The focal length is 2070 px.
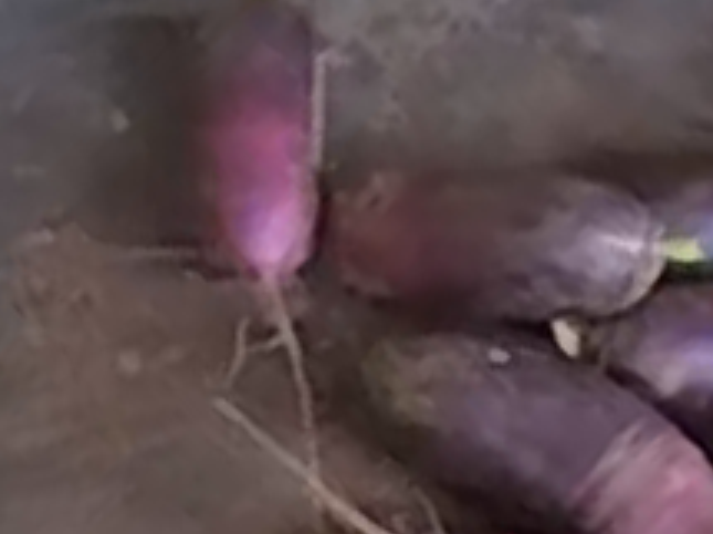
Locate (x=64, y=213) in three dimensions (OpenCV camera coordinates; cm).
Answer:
(-12.0, -2.2, 85.0)

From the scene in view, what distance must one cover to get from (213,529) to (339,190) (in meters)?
0.140

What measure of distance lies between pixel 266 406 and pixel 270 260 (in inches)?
2.23

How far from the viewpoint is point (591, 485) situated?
74.3 cm

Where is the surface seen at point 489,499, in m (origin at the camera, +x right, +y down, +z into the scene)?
(0.050, 0.087, 0.776)

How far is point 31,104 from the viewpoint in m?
0.875

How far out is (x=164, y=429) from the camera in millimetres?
798

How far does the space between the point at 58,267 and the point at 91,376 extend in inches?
2.10

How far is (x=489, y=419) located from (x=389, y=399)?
4.0 cm

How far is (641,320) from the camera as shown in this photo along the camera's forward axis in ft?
2.573

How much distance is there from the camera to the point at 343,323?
0.815 m

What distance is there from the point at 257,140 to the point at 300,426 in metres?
0.114

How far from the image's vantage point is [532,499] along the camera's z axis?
75.9 centimetres

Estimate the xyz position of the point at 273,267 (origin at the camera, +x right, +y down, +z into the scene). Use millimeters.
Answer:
(-32, 0, 799)

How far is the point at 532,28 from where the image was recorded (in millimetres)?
919

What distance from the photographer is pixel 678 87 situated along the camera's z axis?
91.3 cm

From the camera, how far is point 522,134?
0.899 meters
